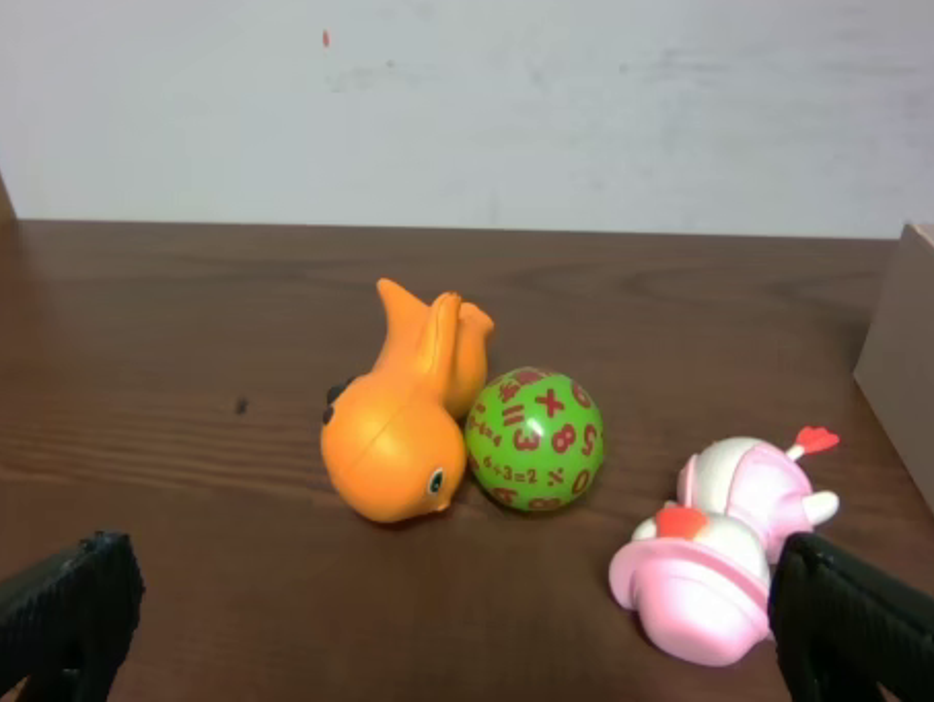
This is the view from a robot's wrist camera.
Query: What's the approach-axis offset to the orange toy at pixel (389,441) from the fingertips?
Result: 0.172 m
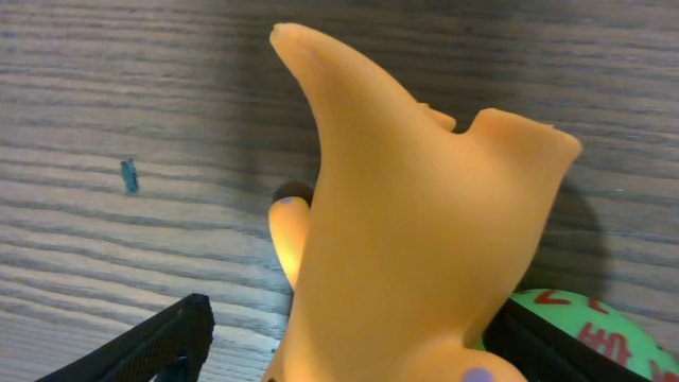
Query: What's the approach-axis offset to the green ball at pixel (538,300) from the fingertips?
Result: 0.014 m
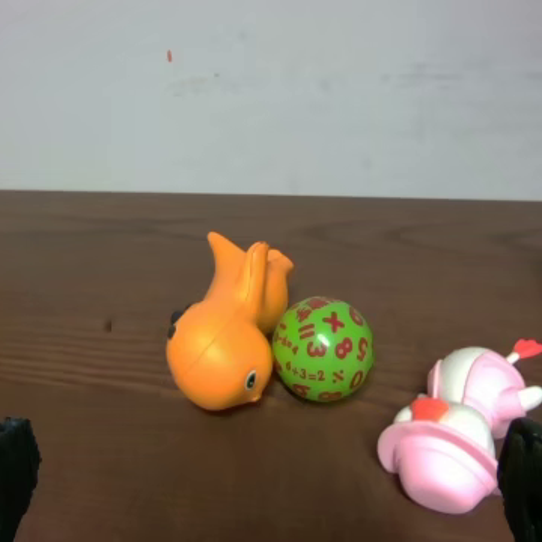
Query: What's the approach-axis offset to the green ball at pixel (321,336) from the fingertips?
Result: 0.178 m
